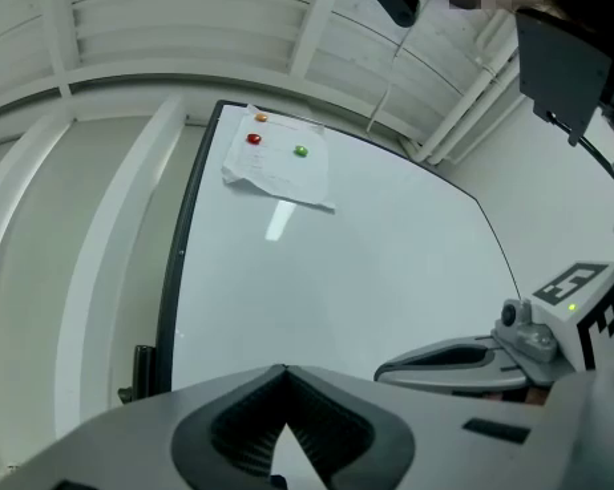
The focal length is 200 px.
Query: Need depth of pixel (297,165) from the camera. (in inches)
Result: About 15.8 inches from the camera.
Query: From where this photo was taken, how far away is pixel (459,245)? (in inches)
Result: Its depth is about 20.7 inches.
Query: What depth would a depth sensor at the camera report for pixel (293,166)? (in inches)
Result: Depth: 15.5 inches.
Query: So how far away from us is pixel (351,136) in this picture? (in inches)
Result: About 23.3 inches.
